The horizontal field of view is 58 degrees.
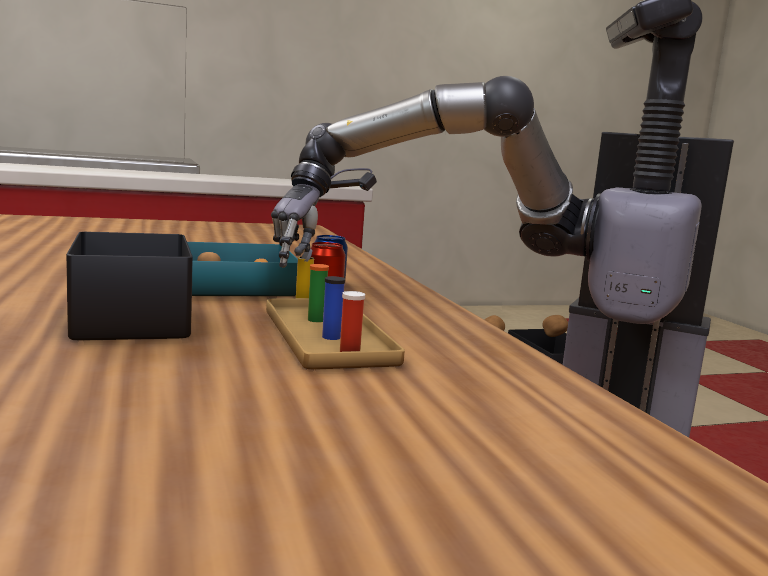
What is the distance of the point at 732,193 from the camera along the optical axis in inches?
203.84

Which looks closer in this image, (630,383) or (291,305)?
(291,305)

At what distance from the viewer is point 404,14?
14.556 feet

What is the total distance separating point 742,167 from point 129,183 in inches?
171.10

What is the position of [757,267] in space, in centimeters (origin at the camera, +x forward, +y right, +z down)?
(496.5, 267.6, -14.7)

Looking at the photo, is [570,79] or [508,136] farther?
[570,79]

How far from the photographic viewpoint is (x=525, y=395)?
80.2 centimetres

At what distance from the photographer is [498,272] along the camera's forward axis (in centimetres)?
507.7

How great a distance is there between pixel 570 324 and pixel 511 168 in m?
0.42

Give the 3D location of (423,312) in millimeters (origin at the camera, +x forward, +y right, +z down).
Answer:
(1159, 66, 41)

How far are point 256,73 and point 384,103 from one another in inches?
33.14

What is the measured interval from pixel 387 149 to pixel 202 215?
1940 millimetres

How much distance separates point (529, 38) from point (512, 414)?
4496 millimetres

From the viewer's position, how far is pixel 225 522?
0.50 metres

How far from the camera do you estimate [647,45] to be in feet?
16.60

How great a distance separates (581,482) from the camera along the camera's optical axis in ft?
1.96

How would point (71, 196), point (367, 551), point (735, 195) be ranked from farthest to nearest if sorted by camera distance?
point (735, 195) > point (71, 196) > point (367, 551)

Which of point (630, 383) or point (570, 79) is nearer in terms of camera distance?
point (630, 383)

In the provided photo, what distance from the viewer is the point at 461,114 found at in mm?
1045

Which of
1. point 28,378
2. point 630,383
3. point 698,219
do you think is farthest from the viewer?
point 630,383

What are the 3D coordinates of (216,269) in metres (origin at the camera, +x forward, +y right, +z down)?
(1.145, -0.277, -0.031)

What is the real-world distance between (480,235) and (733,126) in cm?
209.9

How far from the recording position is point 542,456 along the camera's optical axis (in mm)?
644
